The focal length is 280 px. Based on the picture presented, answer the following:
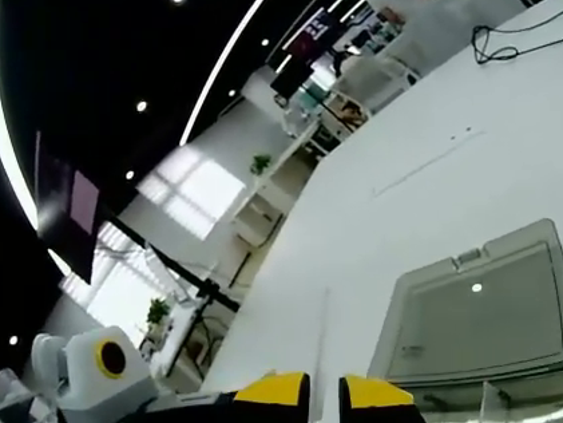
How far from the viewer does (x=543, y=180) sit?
191 mm

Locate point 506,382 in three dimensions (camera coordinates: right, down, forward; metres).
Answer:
(0.121, 0.091, 0.096)

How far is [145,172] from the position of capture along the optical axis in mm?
5061

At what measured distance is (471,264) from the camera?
0.19 meters

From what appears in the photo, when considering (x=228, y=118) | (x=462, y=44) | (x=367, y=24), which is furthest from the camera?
(x=228, y=118)

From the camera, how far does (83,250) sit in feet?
2.81

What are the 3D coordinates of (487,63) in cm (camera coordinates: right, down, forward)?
(46.2, -37.9, 47.4)

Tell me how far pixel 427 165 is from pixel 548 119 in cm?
22.7

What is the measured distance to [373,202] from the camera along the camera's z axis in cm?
50.8

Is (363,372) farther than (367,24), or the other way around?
(367,24)

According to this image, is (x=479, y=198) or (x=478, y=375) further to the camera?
(x=479, y=198)

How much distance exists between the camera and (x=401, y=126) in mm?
671

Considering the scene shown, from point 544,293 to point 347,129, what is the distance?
13.338ft

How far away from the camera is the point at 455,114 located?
454mm

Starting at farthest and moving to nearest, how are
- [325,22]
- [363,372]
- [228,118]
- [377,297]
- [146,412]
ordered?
[228,118] → [325,22] → [377,297] → [363,372] → [146,412]

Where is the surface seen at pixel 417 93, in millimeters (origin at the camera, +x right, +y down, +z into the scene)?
(408, -388, 762)

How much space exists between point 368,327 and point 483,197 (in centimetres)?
20.3

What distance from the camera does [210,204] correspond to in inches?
208.78

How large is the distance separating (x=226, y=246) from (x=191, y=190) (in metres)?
1.29

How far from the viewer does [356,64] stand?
176.5 centimetres

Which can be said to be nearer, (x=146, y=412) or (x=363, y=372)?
(x=146, y=412)

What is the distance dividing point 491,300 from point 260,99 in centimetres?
617.8

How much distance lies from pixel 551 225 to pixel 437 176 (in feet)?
0.83
